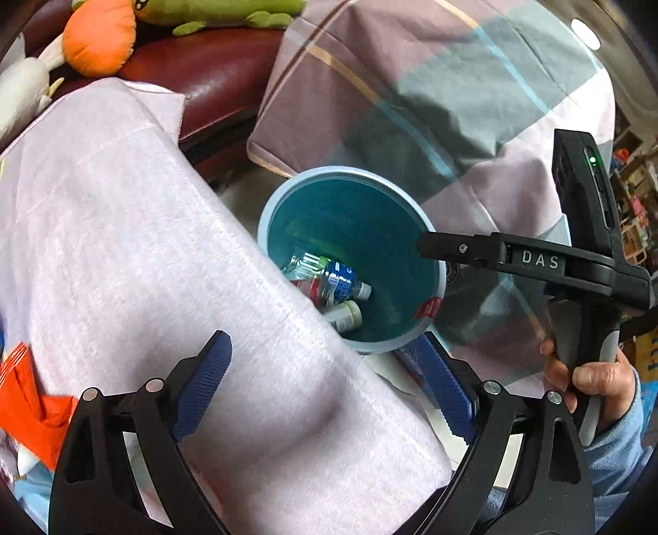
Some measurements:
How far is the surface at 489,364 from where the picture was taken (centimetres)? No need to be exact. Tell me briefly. The depth is 40 centimetres.
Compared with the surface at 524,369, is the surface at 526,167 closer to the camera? yes
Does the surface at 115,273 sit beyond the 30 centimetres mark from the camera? no
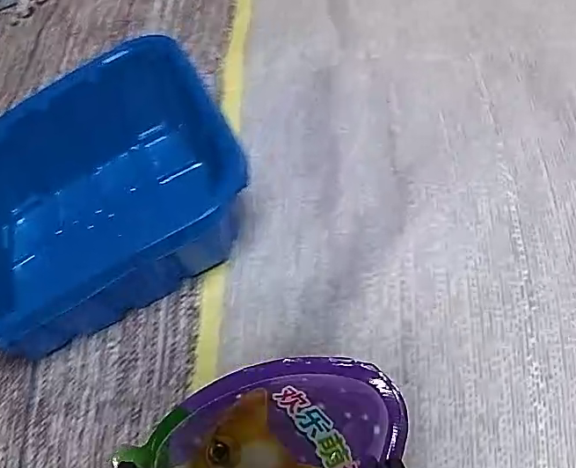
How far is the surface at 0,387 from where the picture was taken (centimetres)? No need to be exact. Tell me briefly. The depth is 22 centimetres.
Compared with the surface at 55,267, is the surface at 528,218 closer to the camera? yes
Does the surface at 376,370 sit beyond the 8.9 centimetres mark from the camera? yes
